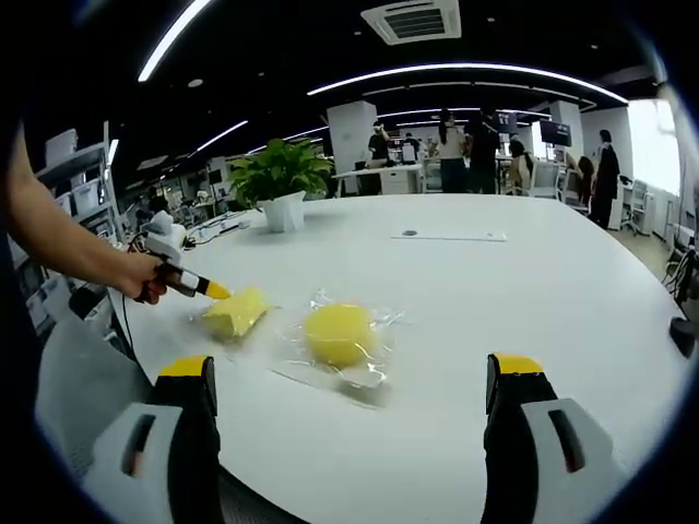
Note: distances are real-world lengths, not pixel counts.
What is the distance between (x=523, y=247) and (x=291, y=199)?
70.7 centimetres

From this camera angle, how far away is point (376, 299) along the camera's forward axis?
354 millimetres

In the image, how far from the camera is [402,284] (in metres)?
0.38

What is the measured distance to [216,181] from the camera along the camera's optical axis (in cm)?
479.3

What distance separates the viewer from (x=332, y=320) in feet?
0.86

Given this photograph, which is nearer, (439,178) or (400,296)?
(400,296)

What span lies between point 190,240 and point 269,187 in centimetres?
62.6

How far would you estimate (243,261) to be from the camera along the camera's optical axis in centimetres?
59.9

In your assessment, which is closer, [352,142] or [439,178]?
[439,178]

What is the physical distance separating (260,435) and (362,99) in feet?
21.15

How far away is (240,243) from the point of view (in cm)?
77.1

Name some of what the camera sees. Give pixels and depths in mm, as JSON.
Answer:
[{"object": "round yellow sample", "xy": [340, 332], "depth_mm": 241}, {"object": "white worktop", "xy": [524, 284], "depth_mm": 305}, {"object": "flatter yellow block", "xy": [236, 314], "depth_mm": 294}]

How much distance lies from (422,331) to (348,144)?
6.03m

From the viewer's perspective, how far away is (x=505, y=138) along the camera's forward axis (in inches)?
96.72

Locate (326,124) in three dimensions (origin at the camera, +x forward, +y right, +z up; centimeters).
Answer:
(547.8, -68.7, 360.4)

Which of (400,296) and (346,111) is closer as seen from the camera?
(400,296)

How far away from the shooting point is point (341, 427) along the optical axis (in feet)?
0.56

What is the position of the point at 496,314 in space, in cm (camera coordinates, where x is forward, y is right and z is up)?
(26.4, 19.9, -7.9)
